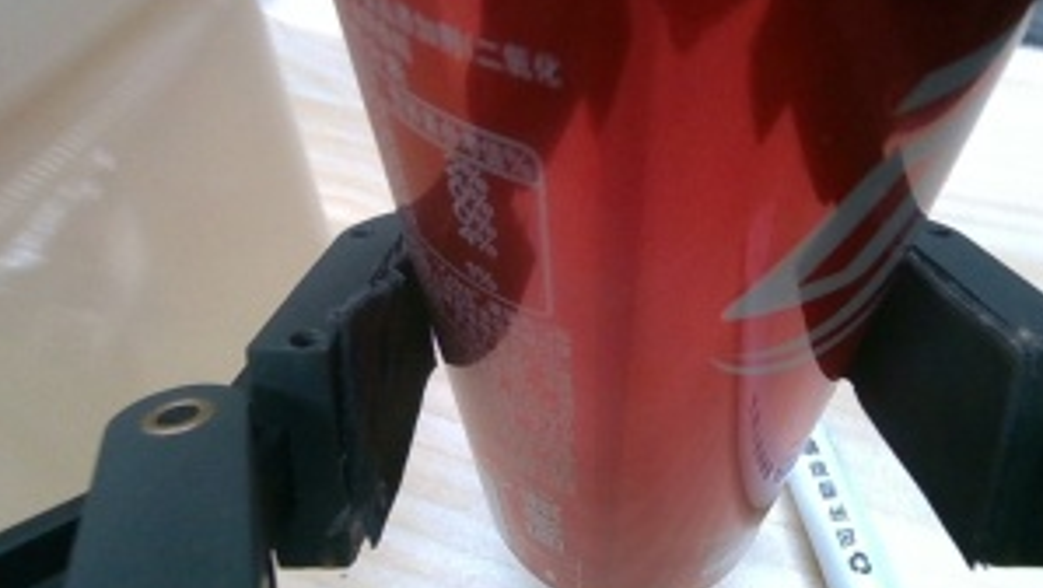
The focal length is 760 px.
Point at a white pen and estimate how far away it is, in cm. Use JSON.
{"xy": [831, 509], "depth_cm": 18.3}
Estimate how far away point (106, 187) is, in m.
0.121
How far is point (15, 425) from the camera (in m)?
0.122
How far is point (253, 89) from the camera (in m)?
0.156
